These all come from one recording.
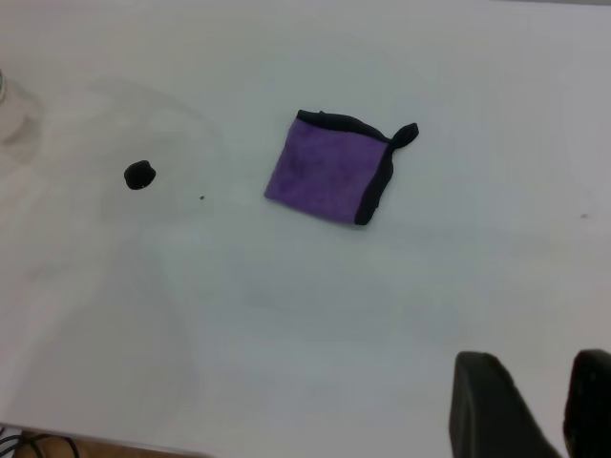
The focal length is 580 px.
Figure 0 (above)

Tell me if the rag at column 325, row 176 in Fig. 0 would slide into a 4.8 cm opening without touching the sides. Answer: No.
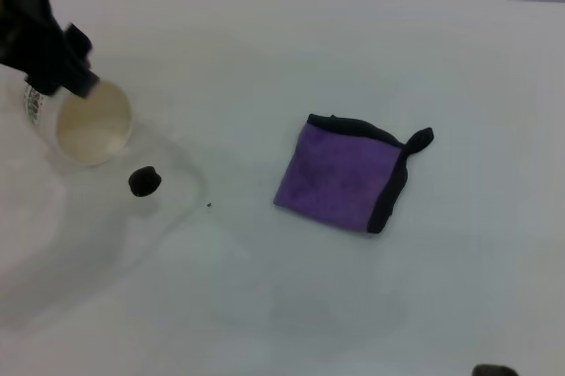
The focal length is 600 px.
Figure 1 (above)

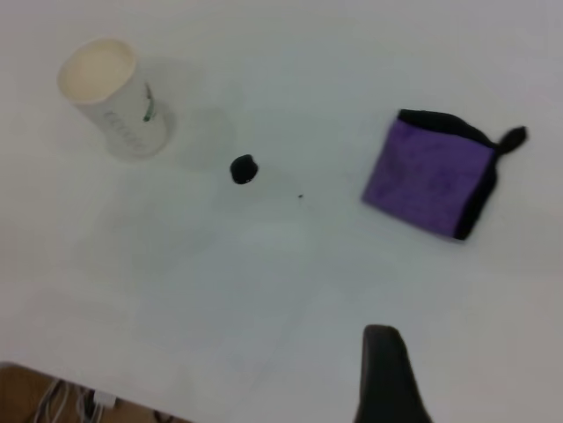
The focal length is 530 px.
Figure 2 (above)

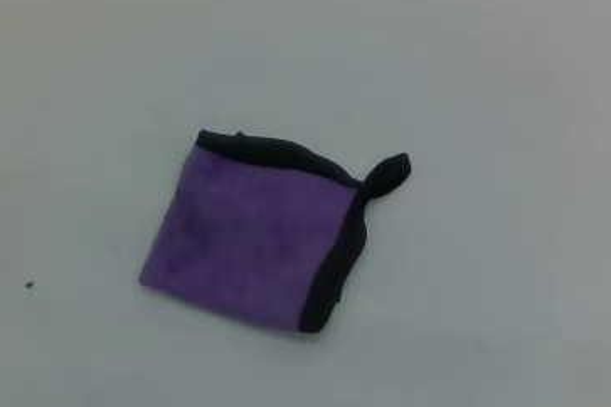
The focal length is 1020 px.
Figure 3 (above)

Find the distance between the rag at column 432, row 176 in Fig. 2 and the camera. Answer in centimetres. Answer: 54.0 cm.
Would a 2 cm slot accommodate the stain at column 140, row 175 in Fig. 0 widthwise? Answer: No.
